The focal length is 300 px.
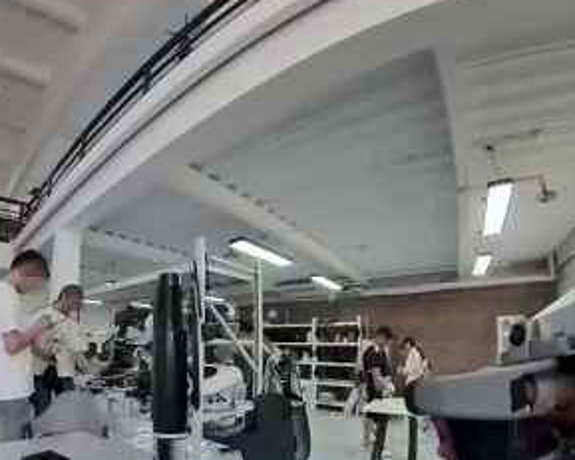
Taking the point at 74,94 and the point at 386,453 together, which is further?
the point at 74,94

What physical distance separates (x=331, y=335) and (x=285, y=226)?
2943mm

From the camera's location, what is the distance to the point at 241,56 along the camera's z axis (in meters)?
1.737

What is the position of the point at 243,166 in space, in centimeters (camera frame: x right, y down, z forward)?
(-36.9, -57.5, 278.1)

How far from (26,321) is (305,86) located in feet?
6.843

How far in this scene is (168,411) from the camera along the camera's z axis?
0.079 m

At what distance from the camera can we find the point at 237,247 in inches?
139.57

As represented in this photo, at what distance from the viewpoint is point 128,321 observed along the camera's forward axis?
178.2 centimetres

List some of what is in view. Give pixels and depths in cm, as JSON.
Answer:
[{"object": "black marker", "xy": [170, 415], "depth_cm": 7.9}]

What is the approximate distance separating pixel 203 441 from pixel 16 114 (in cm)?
770.2

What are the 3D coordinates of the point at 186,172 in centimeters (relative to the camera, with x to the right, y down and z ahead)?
(-83.7, -52.7, 256.3)

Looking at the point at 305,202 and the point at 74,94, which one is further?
the point at 74,94

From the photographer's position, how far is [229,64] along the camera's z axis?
5.816 ft

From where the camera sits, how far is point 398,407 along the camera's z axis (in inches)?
120.05

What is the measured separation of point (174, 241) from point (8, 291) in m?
3.248

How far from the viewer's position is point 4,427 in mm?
850

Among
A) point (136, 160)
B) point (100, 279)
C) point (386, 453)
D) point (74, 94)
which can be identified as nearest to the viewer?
point (136, 160)

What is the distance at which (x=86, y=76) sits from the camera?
3954mm
